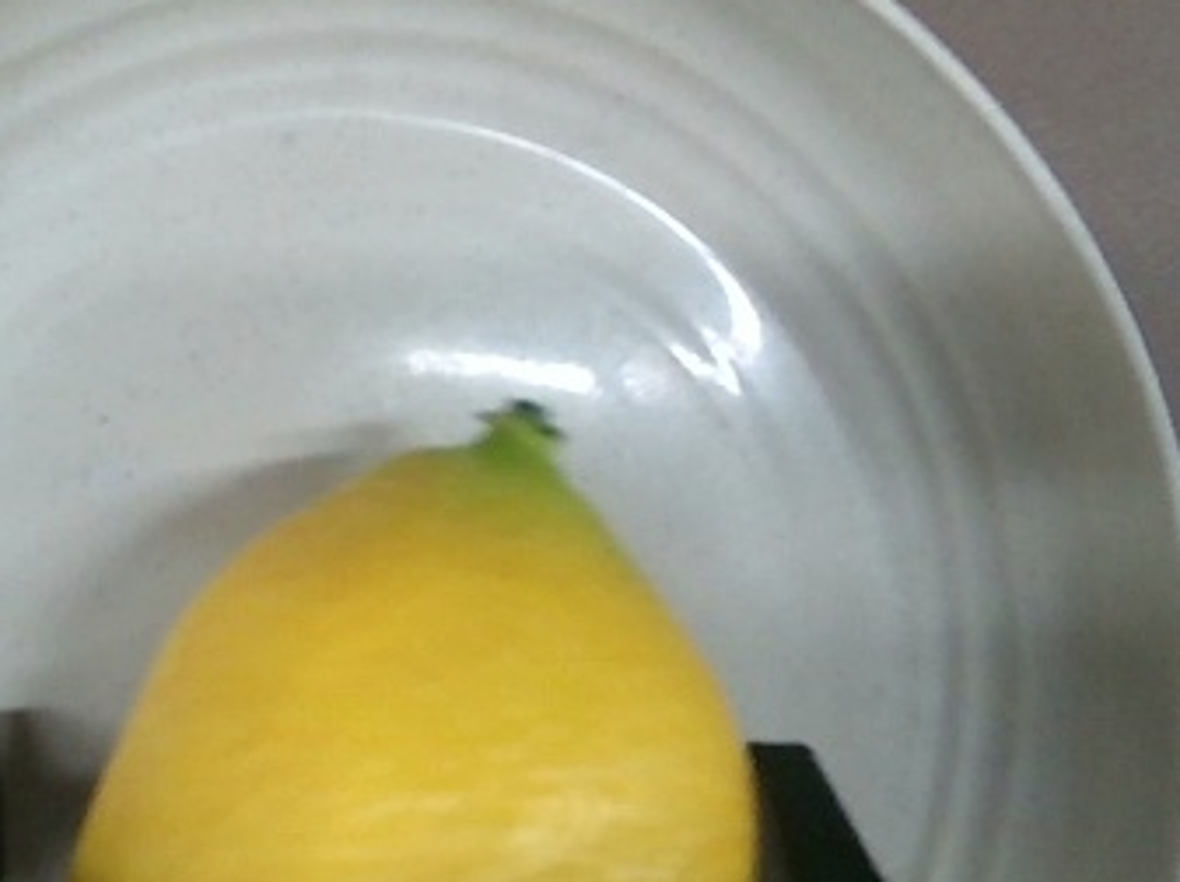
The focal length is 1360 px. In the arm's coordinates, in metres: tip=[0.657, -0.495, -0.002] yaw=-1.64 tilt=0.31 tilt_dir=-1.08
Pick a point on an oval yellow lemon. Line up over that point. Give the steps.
Oval yellow lemon: pixel (414, 817)
Where the gripper would land: (370, 815)
Gap right in the picture ≈ -0.006 m (as if seen from straight overhead; perspective puts the point's pixel right of the landing spot)
Gap up in the picture ≈ 0.016 m
Picture right, in the arm's axes = (cos(yaw), sin(yaw)) = (cos(-1.64), sin(-1.64)) = (-0.069, -0.998)
Picture up, in the arm's axes = (-sin(yaw), cos(yaw)) = (0.998, -0.069)
Move = gap right × picture right + gap up × picture up = -0.006 × (-0.069, -0.998) + 0.016 × (0.998, -0.069) = (0.016, 0.005) m
Target = tip + move = (0.657, -0.495) + (0.016, 0.005) = (0.673, -0.490) m
Length of the move = √(0.016² + 0.005²) = 0.017 m
Already lined up (within 0.02 m)? 0.017 < 0.02, so yes
